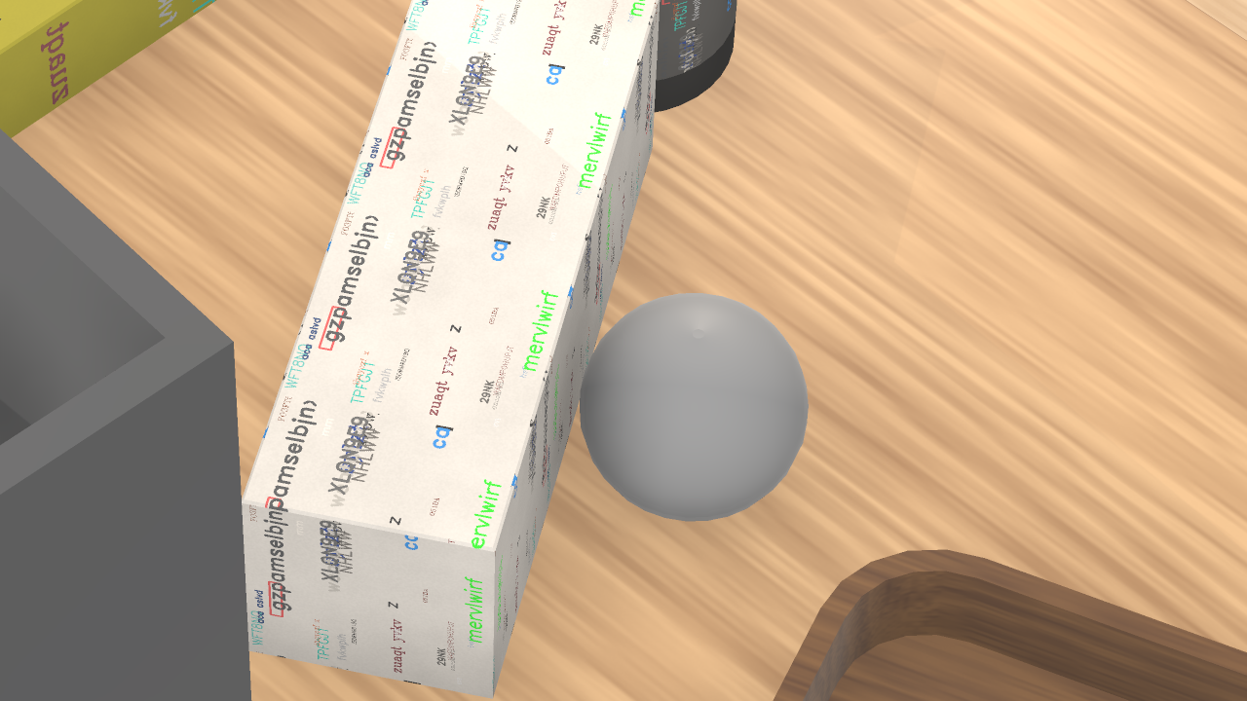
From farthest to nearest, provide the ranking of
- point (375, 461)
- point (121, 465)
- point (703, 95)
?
1. point (703, 95)
2. point (375, 461)
3. point (121, 465)

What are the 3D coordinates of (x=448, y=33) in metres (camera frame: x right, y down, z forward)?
(-0.052, -0.095, 1.487)

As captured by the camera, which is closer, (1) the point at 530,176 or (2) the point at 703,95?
(1) the point at 530,176

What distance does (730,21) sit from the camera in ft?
5.127

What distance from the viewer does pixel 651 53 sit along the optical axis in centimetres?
150.6

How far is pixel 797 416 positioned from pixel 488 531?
112mm

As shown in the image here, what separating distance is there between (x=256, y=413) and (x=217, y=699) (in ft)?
0.587

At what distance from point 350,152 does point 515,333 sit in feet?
0.519

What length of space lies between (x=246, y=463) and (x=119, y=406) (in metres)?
0.270

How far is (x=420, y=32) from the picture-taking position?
1487 mm

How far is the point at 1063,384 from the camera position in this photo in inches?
59.05

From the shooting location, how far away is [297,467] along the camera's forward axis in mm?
1381

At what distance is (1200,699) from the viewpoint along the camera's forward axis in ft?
4.620

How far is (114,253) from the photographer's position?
1234mm

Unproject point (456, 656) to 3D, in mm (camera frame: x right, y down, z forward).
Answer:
(-47, 87, 1407)

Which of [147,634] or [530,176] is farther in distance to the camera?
[530,176]

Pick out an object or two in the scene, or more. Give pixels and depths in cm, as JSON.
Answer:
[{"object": "box", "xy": [450, 339], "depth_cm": 141.2}]

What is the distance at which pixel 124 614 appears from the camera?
126.0cm
